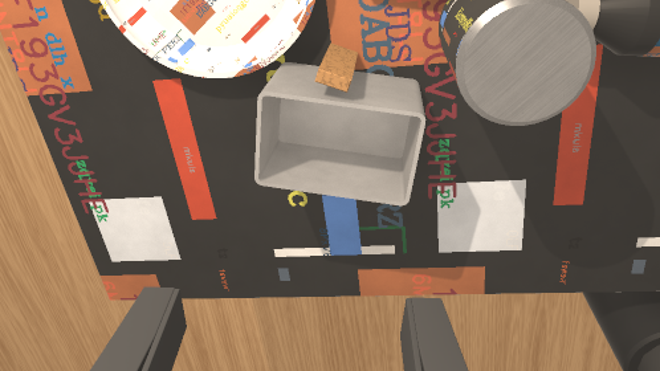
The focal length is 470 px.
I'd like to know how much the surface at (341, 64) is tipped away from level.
Roughly 90 degrees.
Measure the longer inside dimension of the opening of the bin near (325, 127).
Roughly 4 in.
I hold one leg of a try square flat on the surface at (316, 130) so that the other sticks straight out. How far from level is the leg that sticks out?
Roughly 90 degrees.
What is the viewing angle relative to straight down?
Roughly 31 degrees.
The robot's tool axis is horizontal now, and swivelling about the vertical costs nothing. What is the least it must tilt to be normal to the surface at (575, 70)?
Roughly 90 degrees.
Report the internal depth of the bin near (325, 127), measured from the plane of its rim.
Roughly 3 in.
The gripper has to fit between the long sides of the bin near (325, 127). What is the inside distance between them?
Roughly 3 in.
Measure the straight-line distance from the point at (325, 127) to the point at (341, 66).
Roughly 3 in.
